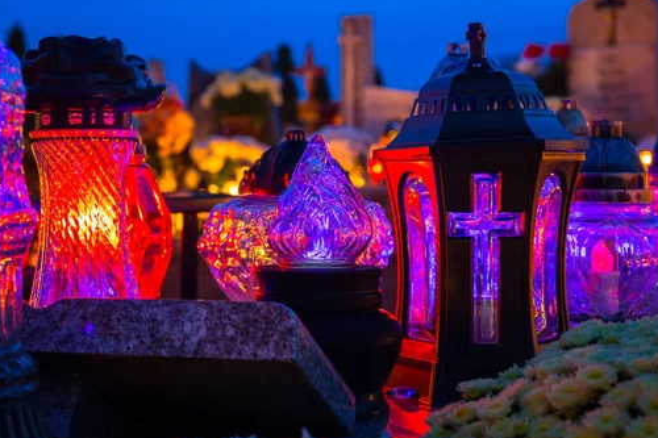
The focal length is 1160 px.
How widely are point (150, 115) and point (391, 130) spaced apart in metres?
2.50

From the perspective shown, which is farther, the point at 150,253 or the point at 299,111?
the point at 299,111

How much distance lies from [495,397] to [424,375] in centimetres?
100

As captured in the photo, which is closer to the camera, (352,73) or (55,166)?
(55,166)

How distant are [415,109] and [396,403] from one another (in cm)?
74

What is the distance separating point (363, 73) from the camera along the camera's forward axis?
60.6 ft

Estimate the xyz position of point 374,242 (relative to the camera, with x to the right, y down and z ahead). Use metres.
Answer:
(0.11, 0.06, 2.85)

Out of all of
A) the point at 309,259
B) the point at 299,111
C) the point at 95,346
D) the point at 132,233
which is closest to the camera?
the point at 95,346

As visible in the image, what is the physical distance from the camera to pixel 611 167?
331 cm

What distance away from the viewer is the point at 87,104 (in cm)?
255

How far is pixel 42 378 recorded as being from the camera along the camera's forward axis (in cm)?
210

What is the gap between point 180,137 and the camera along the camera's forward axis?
1207 cm

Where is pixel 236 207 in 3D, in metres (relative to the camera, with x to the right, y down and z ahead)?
(-0.24, -0.03, 3.04)

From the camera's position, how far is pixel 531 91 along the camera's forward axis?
9.18 feet

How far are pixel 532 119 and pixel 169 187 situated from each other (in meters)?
9.49

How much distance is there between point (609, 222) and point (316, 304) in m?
1.19

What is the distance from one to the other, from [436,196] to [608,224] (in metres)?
0.74

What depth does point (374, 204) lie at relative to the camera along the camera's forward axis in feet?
9.69

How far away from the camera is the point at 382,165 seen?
295 centimetres

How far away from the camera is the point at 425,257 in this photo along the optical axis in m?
2.86

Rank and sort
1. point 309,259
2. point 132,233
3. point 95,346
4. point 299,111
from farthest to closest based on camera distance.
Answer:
point 299,111, point 132,233, point 309,259, point 95,346

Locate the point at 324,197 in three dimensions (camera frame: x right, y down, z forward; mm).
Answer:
(-10, -45, 2495)

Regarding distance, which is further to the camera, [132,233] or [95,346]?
[132,233]
